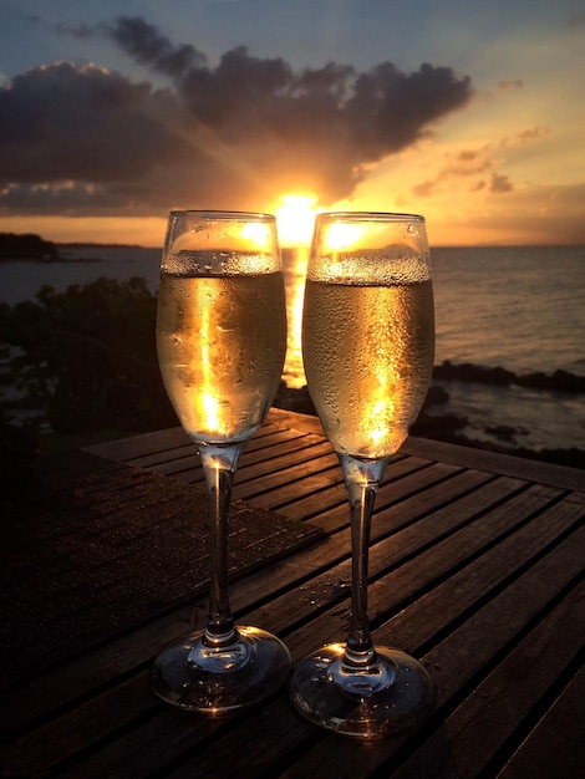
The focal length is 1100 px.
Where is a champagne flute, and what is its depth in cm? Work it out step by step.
Location: (365, 436)
Edge pixels: (361, 734), (369, 215)
Size in pixels = √((369 − 361)² + (734 − 215)²) = 519 px
Actual size ≈ 21.3 cm
Depth = focal length × actual size ÷ size in pixels = 1100 × 21.3 ÷ 519 = 45.1 cm
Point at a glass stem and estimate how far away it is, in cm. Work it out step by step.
Location: (360, 550)
Edge pixels: (357, 665), (362, 461)
Size in pixels = √((362 − 357)² + (665 − 461)²) = 204 px
Actual size ≈ 8.7 cm
Depth = focal length × actual size ÷ size in pixels = 1100 × 8.7 ÷ 204 = 46.9 cm
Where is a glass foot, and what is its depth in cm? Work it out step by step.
Location: (362, 692)
Edge pixels: (290, 687), (433, 697)
Size in pixels = √((433 − 290)² + (697 − 687)²) = 143 px
Actual size ≈ 6.1 cm
Depth = focal length × actual size ÷ size in pixels = 1100 × 6.1 ÷ 143 = 46.9 cm
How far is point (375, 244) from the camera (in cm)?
44.7
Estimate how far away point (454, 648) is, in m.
0.505
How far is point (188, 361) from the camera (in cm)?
46.2
